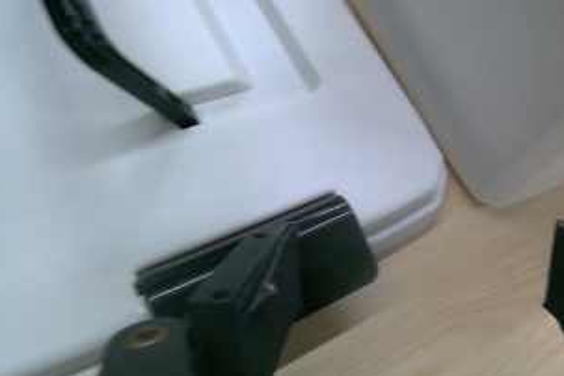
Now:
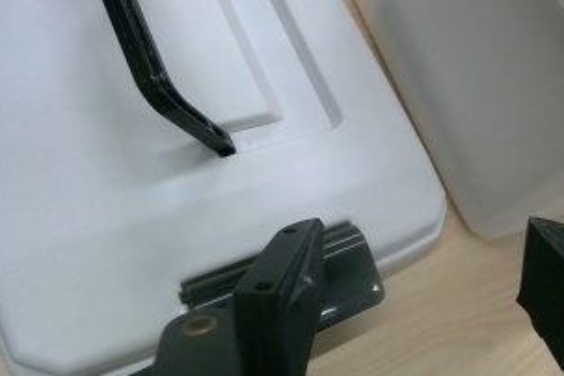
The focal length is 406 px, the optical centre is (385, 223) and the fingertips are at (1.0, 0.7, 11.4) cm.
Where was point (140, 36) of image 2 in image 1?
out of view
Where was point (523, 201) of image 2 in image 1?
[528, 157]
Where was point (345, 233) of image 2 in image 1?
[328, 204]
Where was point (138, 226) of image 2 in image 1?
[84, 209]
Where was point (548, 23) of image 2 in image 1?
out of view
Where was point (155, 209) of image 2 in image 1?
[103, 190]
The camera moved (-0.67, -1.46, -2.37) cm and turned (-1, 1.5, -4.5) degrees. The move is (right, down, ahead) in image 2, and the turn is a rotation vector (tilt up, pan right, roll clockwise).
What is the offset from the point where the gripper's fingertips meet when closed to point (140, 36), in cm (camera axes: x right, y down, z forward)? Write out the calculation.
Same point in image 1: out of view, so can't triangulate
Depth ~ 12.4 cm
Right of the camera = (x - centre x) * depth / focal length = (140 - 385) * 12.4 / 406 = -7.5 cm
Down from the camera = (y - centre y) * depth / focal length = (36 - 223) * 12.4 / 406 = -5.7 cm
Offset = (right, down, depth) - fingertips = (-7.5, -5.7, 12.4) - (1.0, 0.7, 11.4) = (-8.5, -6.4, 1.0) cm
Between the fingers? no
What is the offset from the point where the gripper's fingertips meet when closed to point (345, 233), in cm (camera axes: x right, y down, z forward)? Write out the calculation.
Same point in image 1: (328, 204)
Lens distortion: small
With the camera's turn undone = (328, 204) rotated by (1, -1.5, 4.5) degrees = (319, 192)
Parallax in y = 192 - 233 = -41 px
Pixels from centre = 192 - 223 = -31 px
Depth = (focal length * move down - pixels from centre * move ahead) / parallax = (406 * (-1.46) - (-31) * (-2.37)) / (-41) = (-592.76 - 73.47) / (-41) = -666.23 / (-41) = 16.2 cm
Right of the camera = (x - centre x) * depth / focal length = (345 - 385) * 16.2 / 406 = -1.6 cm
Down from the camera = (y - centre y) * depth / focal length = (233 - 223) * 16.2 / 406 = 0.4 cm
Offset = (right, down, depth) - fingertips = (-1.6, 0.4, 16.2) - (1.0, 0.7, 11.4) = (-2.6, -0.3, 4.8) cm
Between the fingers? no
